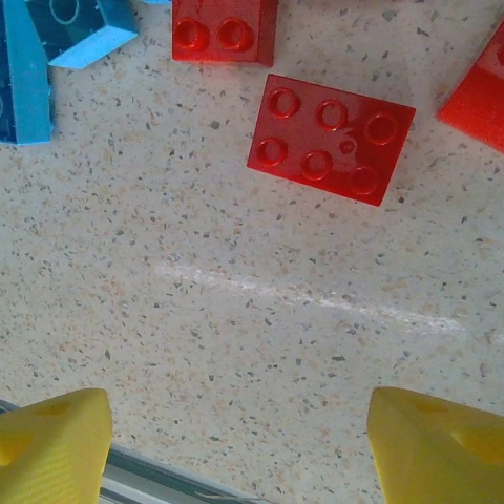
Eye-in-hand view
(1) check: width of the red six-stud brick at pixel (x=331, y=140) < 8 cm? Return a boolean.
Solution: true
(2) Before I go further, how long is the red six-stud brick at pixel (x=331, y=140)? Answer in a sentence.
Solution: End to end, the red six-stud brick at pixel (x=331, y=140) spans about 4.7 cm.
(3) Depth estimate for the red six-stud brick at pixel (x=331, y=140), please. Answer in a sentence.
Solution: Measured from the camera, the red six-stud brick at pixel (x=331, y=140) is 13.1 cm away.
